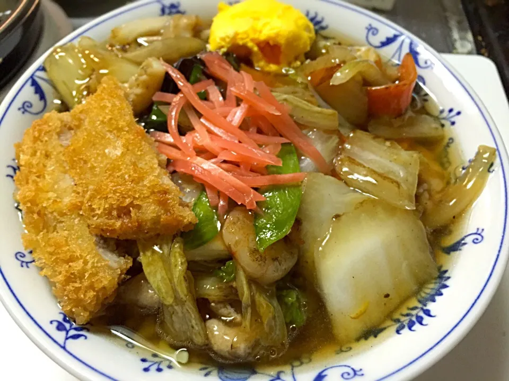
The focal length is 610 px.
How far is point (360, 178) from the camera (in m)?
0.26
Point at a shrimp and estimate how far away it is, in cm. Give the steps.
Location: (250, 251)
Edge pixels: (226, 220), (284, 275)
Apparent span = √((284 - 226)² + (275 - 220)²) = 80 px
Actual span ≈ 3.1 cm
Distance from the camera = focal length × actual span / apparent span = 610 × 3.1 / 80 = 23.6 cm
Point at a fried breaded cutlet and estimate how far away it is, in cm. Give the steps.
Location: (91, 198)
Edge pixels: (82, 323), (104, 80)
Apparent span = √((104 - 82)² + (323 - 80)²) = 244 px
Actual span ≈ 9.5 cm
Distance from the camera = focal length × actual span / apparent span = 610 × 9.5 / 244 = 23.8 cm
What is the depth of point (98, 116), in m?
0.25
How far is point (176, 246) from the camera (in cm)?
23.3
